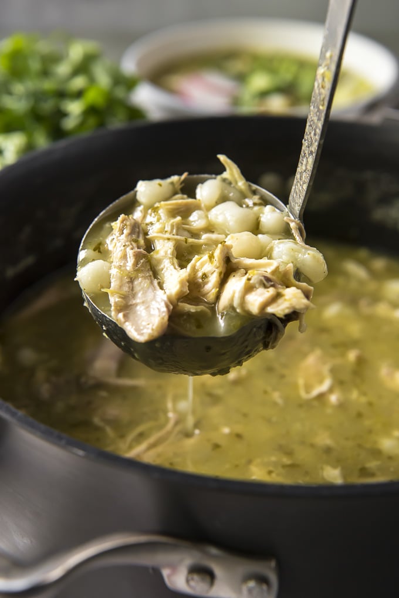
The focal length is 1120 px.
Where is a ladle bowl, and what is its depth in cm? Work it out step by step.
Pixel: (184, 345)
Edges: (105, 209), (231, 367)
Span in the image = sqrt((231 - 105)^2 + (367 - 209)^2) = 202 px
Real span ≈ 8.2 cm
Depth = focal length * real span / span in the image = 1120 * 8.2 / 202 = 45.5 cm
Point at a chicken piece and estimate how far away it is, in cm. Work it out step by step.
Pixel: (134, 284)
Edges: (120, 216), (146, 341)
Span in the image = sqrt((146 - 120)^2 + (341 - 216)^2) = 128 px
Real span ≈ 5.2 cm
Depth = focal length * real span / span in the image = 1120 * 5.2 / 128 = 45.5 cm
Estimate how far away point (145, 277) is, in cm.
46.0
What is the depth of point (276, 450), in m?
0.555
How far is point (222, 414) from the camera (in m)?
0.580
